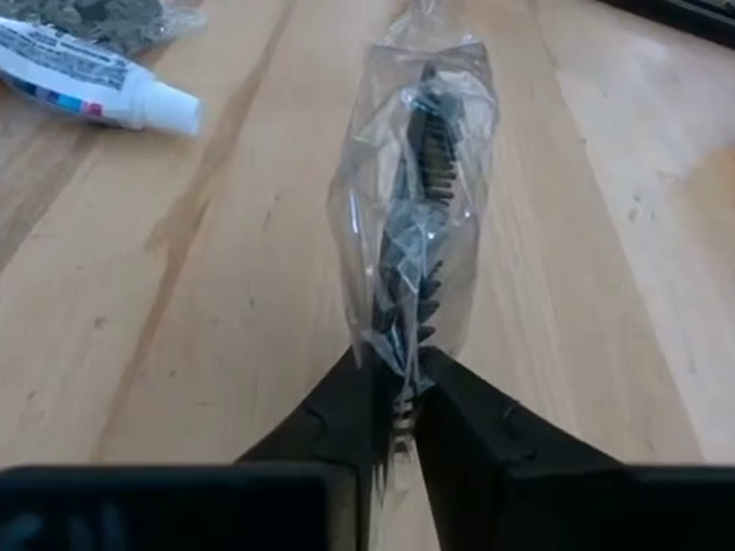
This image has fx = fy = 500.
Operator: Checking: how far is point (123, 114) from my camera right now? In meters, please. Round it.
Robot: Somewhere near 0.18 m.
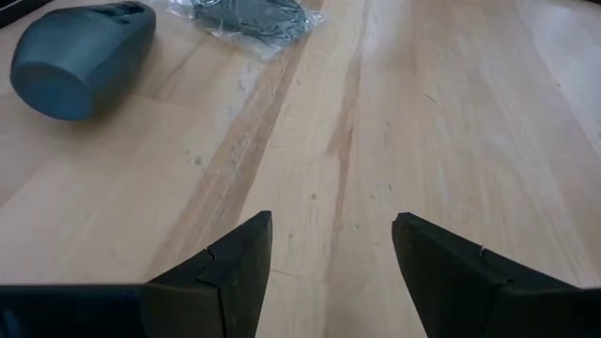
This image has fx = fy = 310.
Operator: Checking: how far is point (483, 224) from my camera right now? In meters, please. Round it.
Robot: Somewhere near 0.16 m.
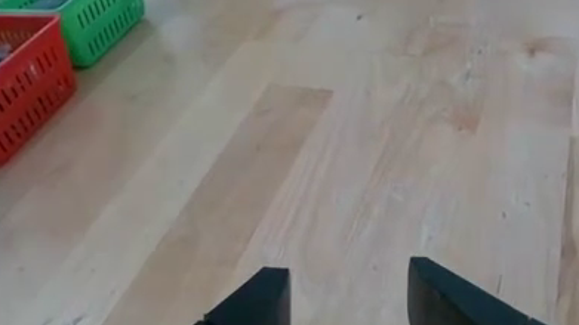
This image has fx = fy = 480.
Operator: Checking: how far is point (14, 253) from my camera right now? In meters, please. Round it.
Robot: Somewhere near 0.27 m.
